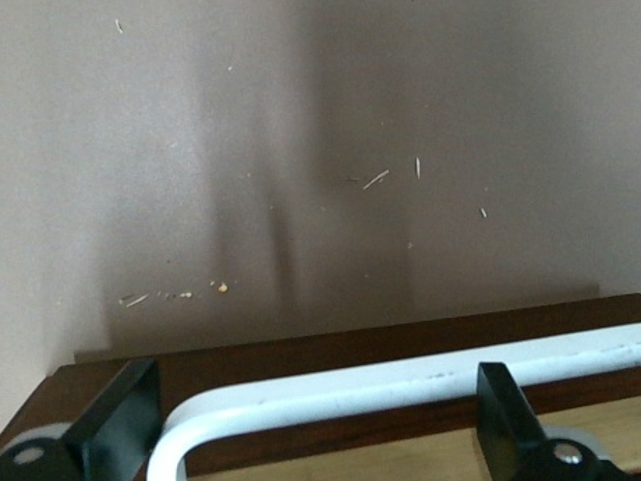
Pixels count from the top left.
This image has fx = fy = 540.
### What's the lateral misalignment of the white handle relative to the jaws in centimeters? Return JSON. Positive means right.
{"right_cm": -0.5}

### In the wrist cam, what up/down offset separates the end effector's pointing axis from the white handle in centimeters? Return JSON. Positive means down.
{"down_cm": 0.4}

